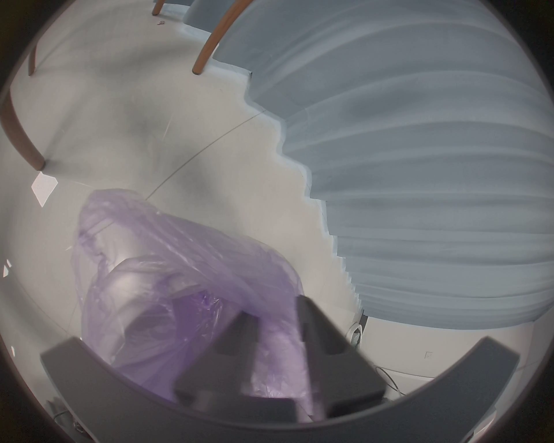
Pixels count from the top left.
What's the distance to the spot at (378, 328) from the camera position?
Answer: approx. 137.0 centimetres
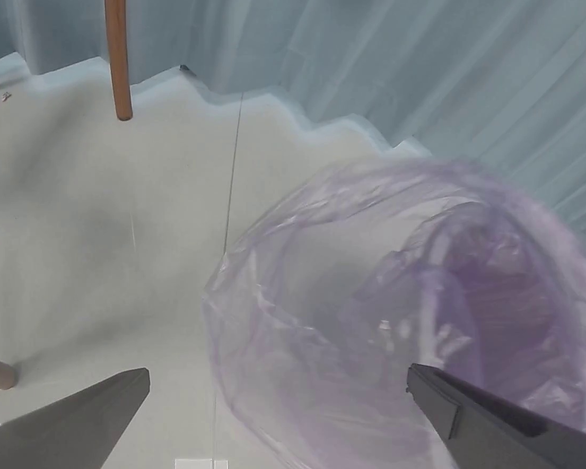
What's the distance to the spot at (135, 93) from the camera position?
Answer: approx. 44.7 centimetres
